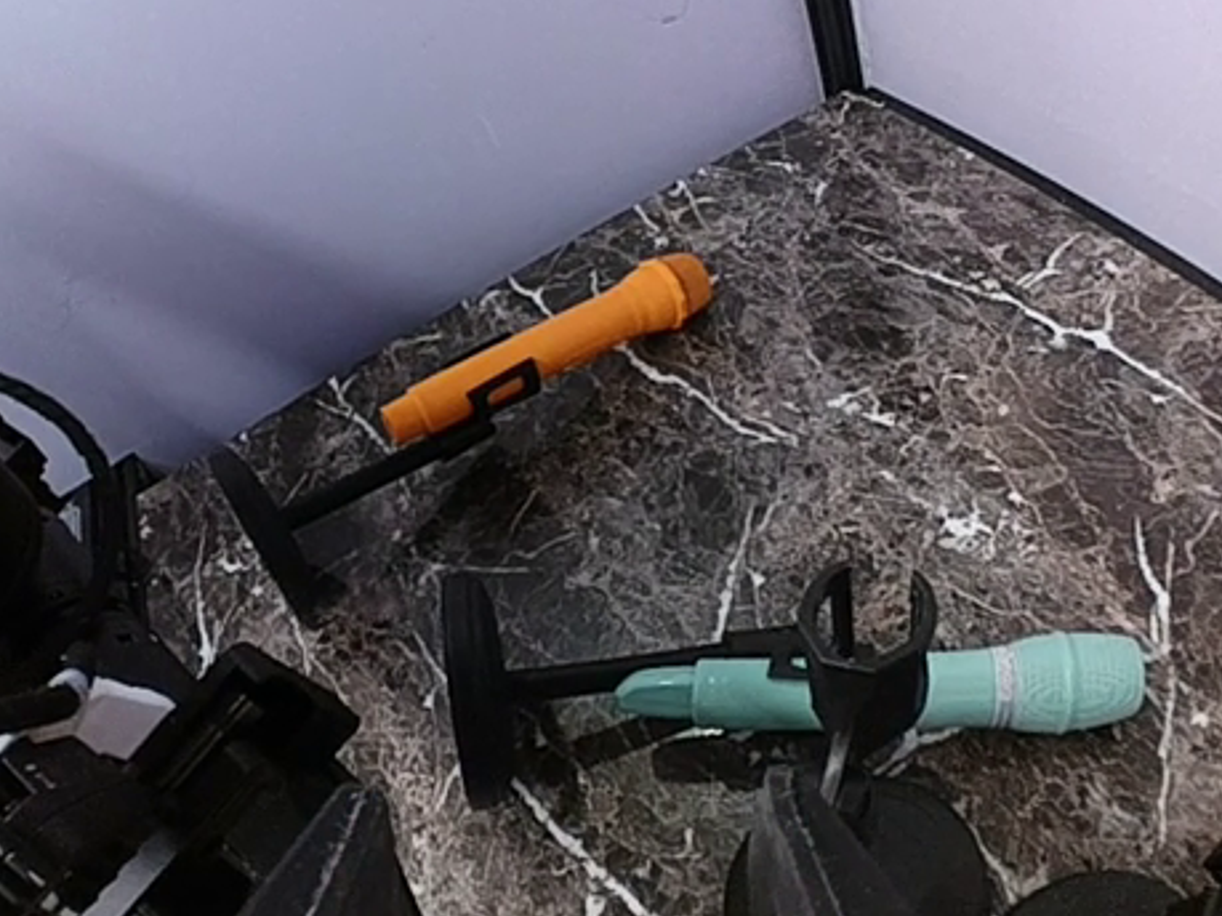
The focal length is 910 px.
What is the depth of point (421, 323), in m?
0.772
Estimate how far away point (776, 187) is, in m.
0.692
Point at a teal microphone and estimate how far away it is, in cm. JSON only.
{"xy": [1055, 683], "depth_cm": 32.8}
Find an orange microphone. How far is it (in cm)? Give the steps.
Location: (664, 294)
Opposite edges: (390, 430), (707, 272)
Size in the image = √((707 − 390)² + (430 − 272)²) = 354 px
Actual size ≈ 23.0 cm
Depth = focal length × actual size / size in the image = 910 × 23.0 / 354 = 59.1 cm
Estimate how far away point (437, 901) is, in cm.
38.6
